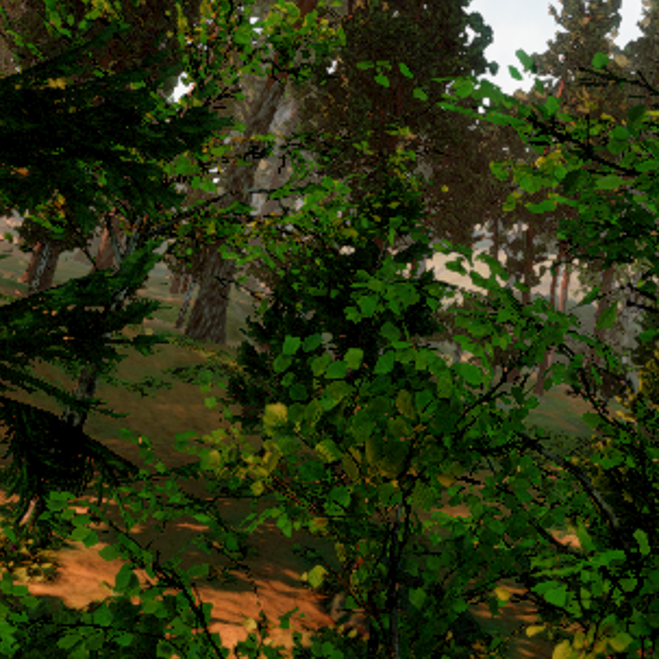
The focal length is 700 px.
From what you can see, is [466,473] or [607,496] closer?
[607,496]

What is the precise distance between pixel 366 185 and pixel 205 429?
56.0 feet

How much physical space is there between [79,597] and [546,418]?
36.8 metres

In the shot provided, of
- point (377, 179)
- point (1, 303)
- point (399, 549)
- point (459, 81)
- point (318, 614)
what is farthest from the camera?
point (377, 179)

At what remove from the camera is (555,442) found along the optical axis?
114 feet

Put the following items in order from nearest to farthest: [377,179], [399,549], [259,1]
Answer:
[399,549], [377,179], [259,1]

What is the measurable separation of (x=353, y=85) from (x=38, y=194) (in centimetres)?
3630

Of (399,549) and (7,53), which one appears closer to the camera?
(399,549)

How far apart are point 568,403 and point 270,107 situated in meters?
32.0

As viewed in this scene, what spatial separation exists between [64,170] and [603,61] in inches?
255

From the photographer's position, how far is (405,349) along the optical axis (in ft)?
15.1

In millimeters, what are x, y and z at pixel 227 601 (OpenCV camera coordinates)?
(-1548, 4555, 13690)

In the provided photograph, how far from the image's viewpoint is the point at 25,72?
714cm

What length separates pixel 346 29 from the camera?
3996 centimetres

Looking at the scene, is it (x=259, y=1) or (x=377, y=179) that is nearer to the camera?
(x=377, y=179)

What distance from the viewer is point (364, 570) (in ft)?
11.0

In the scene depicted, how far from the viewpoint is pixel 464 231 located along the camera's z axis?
54.4m

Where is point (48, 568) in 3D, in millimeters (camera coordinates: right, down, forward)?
(-4209, 3610, 13063)

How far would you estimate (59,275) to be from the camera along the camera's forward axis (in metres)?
61.5

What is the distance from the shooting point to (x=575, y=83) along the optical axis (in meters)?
55.4

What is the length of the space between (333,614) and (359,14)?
38673mm

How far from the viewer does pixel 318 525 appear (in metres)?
3.35

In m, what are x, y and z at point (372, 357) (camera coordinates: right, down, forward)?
(1.27, 0.61, 18.39)
